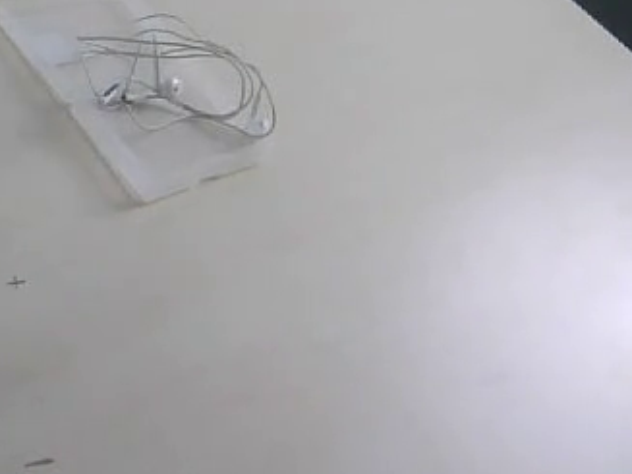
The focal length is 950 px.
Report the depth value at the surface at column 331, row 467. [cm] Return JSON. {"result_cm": 51.6}
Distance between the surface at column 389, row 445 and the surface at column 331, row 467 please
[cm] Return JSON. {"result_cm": 4.1}
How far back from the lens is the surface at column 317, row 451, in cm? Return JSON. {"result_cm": 51.9}
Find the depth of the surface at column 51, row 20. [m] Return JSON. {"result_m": 0.663}
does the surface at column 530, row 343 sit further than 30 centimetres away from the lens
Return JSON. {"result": true}
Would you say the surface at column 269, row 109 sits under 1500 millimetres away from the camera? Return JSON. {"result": true}
